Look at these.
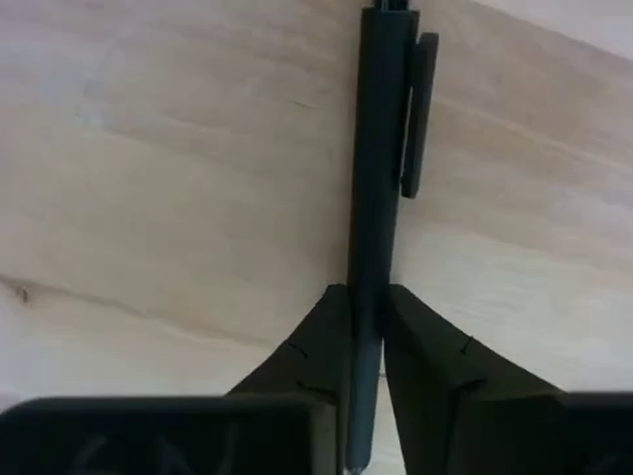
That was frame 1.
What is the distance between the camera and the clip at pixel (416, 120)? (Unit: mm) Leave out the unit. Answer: 82
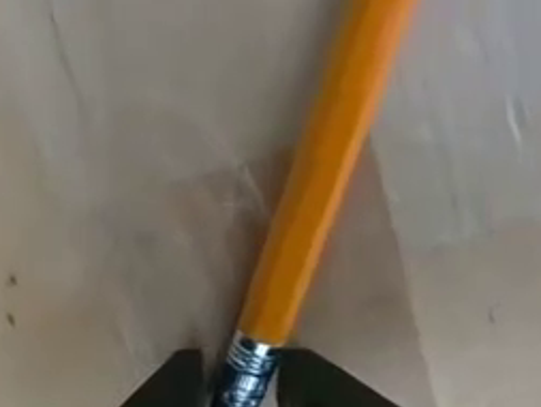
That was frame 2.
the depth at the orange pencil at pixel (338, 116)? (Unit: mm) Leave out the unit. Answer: 96
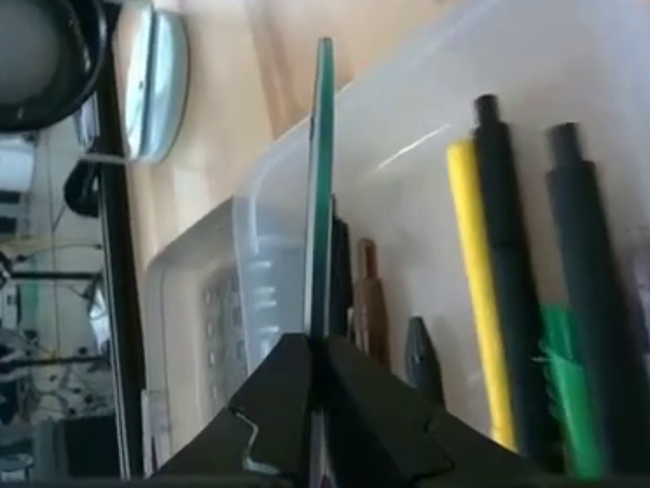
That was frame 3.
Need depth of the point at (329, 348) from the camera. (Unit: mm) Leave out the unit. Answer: 98
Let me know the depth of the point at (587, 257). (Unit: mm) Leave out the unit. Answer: 126
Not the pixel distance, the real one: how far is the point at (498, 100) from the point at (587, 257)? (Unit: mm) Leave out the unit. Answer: 56
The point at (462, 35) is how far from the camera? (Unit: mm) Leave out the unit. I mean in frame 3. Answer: 153
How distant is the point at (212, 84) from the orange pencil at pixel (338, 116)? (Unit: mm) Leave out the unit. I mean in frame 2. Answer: 18
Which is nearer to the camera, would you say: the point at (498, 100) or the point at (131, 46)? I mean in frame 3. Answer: point at (498, 100)
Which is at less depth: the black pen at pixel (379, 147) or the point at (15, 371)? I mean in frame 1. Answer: black pen at pixel (379, 147)
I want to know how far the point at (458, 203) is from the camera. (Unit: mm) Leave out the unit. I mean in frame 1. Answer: 92
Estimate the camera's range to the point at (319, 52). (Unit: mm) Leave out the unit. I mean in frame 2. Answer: 98
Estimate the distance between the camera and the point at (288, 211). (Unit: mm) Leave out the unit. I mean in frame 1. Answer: 92
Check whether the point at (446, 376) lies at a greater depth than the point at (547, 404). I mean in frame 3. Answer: yes
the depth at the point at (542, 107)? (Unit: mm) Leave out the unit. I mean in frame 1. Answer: 83
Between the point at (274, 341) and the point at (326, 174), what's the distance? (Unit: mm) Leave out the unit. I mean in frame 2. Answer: 25
